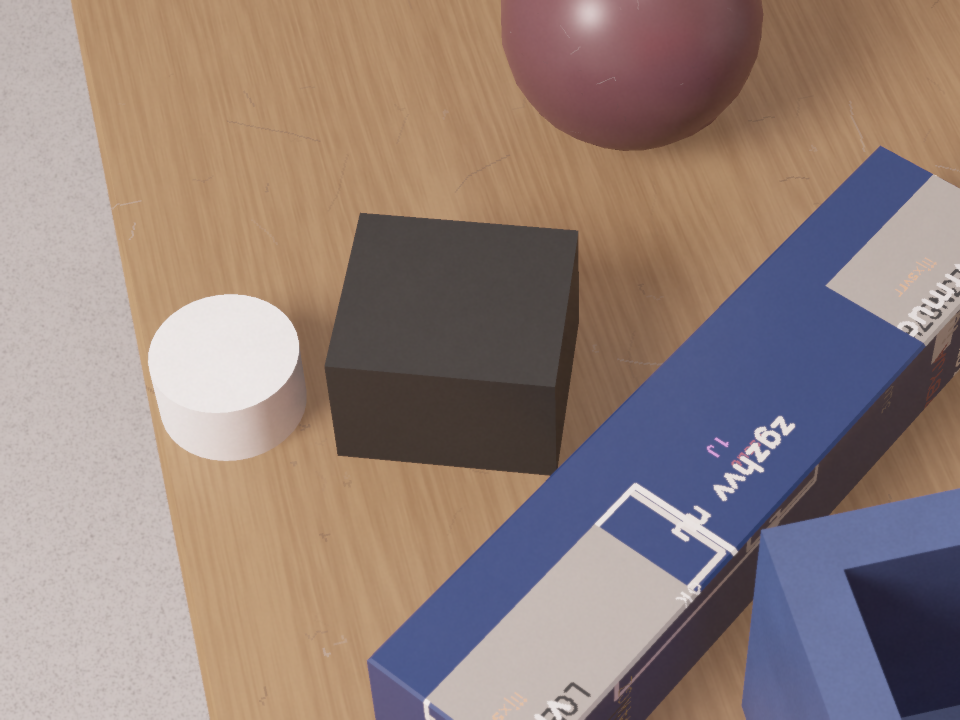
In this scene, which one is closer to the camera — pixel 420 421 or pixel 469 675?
pixel 469 675

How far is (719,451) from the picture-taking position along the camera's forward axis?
1.758 ft

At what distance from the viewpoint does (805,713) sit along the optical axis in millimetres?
465

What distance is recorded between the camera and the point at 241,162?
2.123 ft

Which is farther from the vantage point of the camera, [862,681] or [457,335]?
[457,335]

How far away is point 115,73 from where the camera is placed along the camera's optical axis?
2.204 ft

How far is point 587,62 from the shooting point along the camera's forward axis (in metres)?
0.595

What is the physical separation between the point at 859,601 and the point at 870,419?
8.1 cm

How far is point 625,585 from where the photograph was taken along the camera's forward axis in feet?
1.685

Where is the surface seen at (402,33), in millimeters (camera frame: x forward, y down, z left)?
(678, -99, 23)

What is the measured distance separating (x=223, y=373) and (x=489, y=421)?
0.070 metres

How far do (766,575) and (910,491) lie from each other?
4.10 inches

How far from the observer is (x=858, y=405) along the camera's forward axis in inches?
21.37

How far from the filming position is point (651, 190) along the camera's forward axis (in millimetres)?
635

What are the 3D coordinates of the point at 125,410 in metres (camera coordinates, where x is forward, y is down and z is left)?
(1.430, 0.032, 0.227)

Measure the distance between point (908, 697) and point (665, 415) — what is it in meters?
0.088
